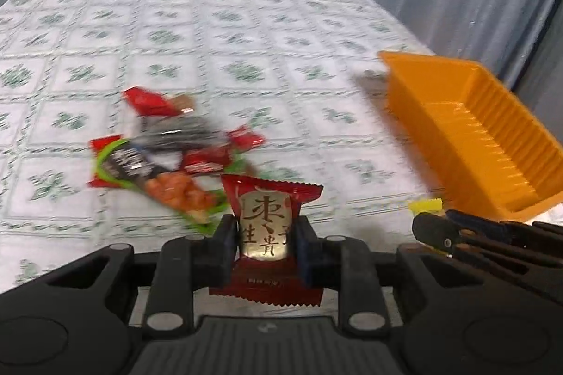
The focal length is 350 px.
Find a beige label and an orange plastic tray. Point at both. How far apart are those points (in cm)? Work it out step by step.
Beige label: pixel (266, 210), depth ~ 14.5 cm
Orange plastic tray: pixel (497, 162), depth ~ 39.5 cm
Gap in the image plane ~ 31.5 cm
Depth gap = 39.5 - 14.5 = 25.0 cm
Total distance = sqrt(gap in the image plane**2 + depth gap**2) = sqrt(31.5**2 + 25.0**2) = 40.2 cm
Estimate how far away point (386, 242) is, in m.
0.280
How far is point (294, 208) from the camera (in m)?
0.149
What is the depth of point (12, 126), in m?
0.296
